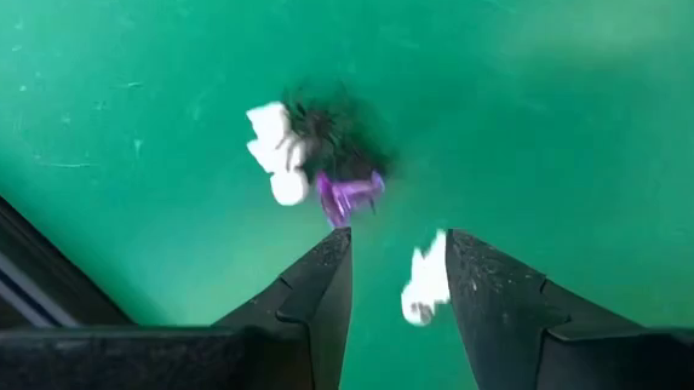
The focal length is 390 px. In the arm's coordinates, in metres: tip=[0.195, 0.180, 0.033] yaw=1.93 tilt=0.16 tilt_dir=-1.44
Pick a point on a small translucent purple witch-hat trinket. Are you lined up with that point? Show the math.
Small translucent purple witch-hat trinket: at (343, 195)
Where the gripper would land: (408, 196)
Gap right in the picture ≈ -0.023 m
Gap up in the picture ≈ 0.001 m
Picture right, in the arm's axes = (cos(yaw), sin(yaw)) = (cos(1.93), sin(1.93)) = (-0.352, 0.936)
Picture up, in the arm's axes = (-sin(yaw), cos(yaw)) = (-0.936, -0.352)
Move = gap right · picture right + gap up · picture up = -0.023 · (-0.352, 0.936) + 0.001 · (-0.936, -0.352) = (0.007, -0.022) m
Target = tip + move = (0.195, 0.180) + (0.007, -0.022) = (0.202, 0.158) m
Distance to move = √(0.007² + (-0.022)²) = 0.023 m
Lined up (within 0.02 m)? 0.023 ≥ 0.02, so no
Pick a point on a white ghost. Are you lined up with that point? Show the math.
White ghost: at (426, 290)
Where the gripper would land: (408, 196)
Gap right in the picture ≈ 0.008 m
Gap up in the picture ≈ -0.040 m
Picture right, in the arm's axes = (cos(yaw), sin(yaw)) = (cos(1.93), sin(1.93)) = (-0.352, 0.936)
Picture up, in the arm's axes = (-sin(yaw), cos(yaw)) = (-0.936, -0.352)
Move = gap right · picture right + gap up · picture up = 0.008 · (-0.352, 0.936) + (-0.040) · (-0.936, -0.352) = (0.035, 0.022) m
Target = tip + move = (0.195, 0.180) + (0.035, 0.022) = (0.230, 0.202) m
Distance to move = √(0.035² + 0.022²) = 0.041 m
Lined up (within 0.02 m)? 0.041 ≥ 0.02, so no
